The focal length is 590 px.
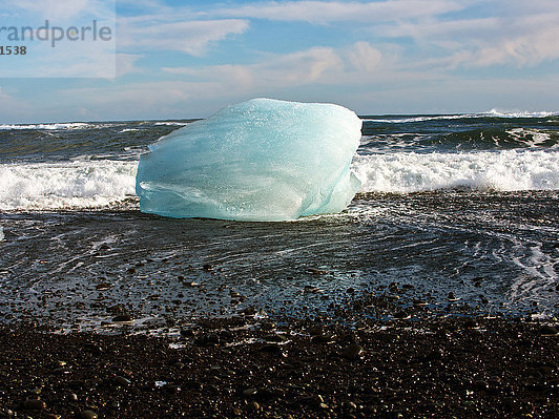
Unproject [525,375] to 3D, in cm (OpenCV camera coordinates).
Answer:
(134, 90, 320)

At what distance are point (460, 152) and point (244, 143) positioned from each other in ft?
39.2

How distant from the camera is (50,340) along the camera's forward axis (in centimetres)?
374

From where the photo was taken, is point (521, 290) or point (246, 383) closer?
point (246, 383)

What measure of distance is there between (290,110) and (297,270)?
3548 millimetres

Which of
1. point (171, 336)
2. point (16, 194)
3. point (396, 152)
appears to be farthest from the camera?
point (396, 152)

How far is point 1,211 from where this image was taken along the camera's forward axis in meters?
9.27

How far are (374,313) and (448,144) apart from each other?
18972 mm

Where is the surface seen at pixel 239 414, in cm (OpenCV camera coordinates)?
(-19, 99, 282)

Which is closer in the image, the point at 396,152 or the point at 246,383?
the point at 246,383

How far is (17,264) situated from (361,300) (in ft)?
11.6

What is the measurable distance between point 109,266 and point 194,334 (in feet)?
7.23

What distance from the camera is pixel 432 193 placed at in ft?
35.2

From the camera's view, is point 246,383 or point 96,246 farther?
point 96,246

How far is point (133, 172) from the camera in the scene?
12.3m

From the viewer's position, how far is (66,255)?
621 cm

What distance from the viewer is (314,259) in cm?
593

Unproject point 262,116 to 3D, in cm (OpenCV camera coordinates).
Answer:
(-25, -134, 841)

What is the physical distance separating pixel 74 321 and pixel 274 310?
145cm

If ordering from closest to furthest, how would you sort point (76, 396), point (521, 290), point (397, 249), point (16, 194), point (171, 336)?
point (76, 396) < point (171, 336) < point (521, 290) < point (397, 249) < point (16, 194)

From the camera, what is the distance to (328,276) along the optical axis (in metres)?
5.31

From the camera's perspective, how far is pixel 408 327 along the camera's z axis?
3.99m

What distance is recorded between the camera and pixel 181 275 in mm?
5387
